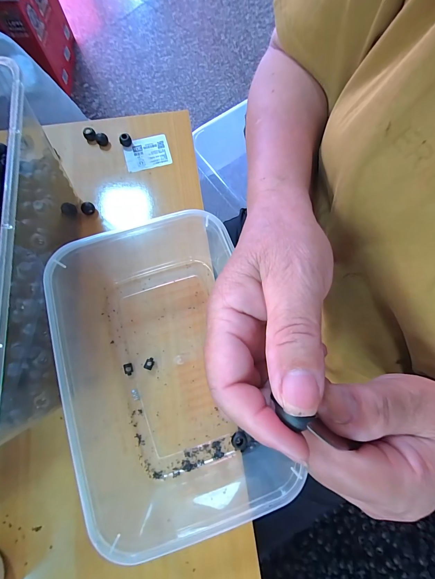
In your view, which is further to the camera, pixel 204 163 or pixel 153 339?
pixel 204 163

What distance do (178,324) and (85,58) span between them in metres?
1.352

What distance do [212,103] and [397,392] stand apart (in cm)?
116.1

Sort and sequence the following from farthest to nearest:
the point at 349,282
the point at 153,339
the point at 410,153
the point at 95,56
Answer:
the point at 95,56
the point at 153,339
the point at 349,282
the point at 410,153

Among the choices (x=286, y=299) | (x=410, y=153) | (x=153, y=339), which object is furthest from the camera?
(x=153, y=339)

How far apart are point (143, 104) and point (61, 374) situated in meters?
1.116

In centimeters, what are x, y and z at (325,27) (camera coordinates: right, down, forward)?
(7.4, -18.0, 18.6)

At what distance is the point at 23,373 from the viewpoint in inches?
8.89

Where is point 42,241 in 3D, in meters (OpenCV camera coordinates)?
(-0.154, -0.042, 0.240)

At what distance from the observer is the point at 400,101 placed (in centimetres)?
13.9

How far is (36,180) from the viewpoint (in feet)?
0.865

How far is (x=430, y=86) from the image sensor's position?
13.0 cm

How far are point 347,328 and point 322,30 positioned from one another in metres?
0.220

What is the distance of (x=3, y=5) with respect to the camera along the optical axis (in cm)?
78.4

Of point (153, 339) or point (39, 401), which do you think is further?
point (153, 339)

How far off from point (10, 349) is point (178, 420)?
6.48 inches

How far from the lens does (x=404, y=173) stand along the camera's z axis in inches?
5.89

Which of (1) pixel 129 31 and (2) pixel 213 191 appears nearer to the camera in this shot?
(2) pixel 213 191

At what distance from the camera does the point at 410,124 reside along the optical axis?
14.1 centimetres

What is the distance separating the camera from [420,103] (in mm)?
135

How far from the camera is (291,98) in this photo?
20.9 centimetres

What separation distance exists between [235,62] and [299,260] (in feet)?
4.209

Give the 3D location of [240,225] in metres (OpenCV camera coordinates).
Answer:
(0.035, -0.098, 0.416)
